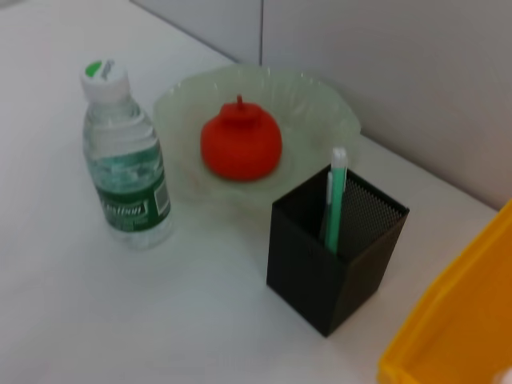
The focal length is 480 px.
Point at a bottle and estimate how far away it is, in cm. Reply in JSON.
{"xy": [124, 171], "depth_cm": 38.1}
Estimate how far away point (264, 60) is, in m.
0.643
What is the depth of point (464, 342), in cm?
39.6
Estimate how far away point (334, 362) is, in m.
0.386
